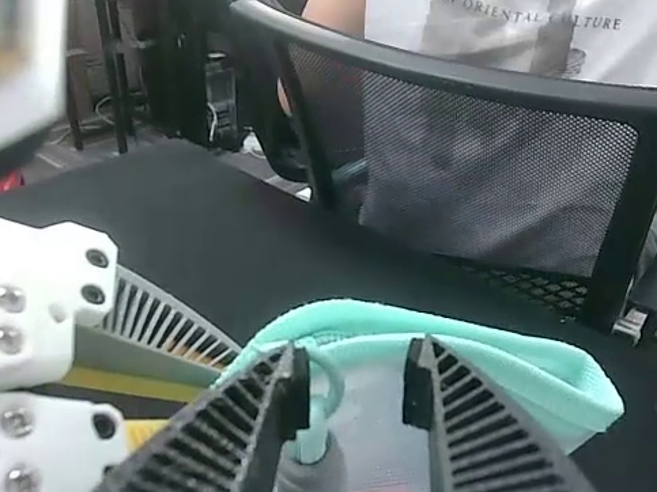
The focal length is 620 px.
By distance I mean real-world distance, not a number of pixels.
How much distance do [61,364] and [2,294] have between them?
0.059 feet

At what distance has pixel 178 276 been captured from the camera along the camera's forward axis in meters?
0.529

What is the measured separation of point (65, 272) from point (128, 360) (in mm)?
28

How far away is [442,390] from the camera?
4.42 inches

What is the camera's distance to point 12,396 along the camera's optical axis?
11.6cm

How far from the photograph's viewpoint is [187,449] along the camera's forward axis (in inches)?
3.74

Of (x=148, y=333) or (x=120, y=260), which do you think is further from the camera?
(x=120, y=260)

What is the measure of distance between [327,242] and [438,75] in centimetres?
17.8

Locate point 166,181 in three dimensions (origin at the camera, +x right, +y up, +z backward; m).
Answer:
(-0.172, 0.069, -0.669)

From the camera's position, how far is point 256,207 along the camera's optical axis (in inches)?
24.68

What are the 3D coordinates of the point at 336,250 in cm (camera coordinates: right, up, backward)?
(0.7, -0.4, -56.2)

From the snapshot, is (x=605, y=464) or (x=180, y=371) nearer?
(x=180, y=371)

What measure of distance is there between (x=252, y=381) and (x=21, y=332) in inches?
1.80

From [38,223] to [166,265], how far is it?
15.0 centimetres

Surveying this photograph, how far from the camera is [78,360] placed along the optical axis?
0.151 m

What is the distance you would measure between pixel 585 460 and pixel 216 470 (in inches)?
13.60

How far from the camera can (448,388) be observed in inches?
4.42

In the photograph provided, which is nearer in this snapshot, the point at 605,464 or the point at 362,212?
the point at 605,464

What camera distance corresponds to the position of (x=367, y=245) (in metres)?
0.572

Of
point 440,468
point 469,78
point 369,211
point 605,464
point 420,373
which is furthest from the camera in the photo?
point 369,211

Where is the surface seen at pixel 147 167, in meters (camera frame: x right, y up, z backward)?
(-0.199, 0.086, -0.695)

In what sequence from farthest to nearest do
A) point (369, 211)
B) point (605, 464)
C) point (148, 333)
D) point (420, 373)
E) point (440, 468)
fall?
1. point (369, 211)
2. point (605, 464)
3. point (148, 333)
4. point (420, 373)
5. point (440, 468)

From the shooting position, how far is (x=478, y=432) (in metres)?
0.097
